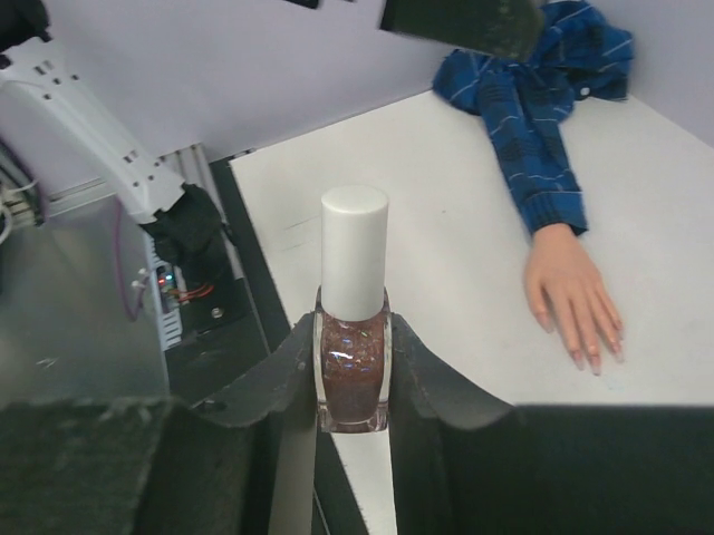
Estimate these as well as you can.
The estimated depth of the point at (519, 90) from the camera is 73 cm.
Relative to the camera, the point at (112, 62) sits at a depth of 67 cm.
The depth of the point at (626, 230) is 60 cm.
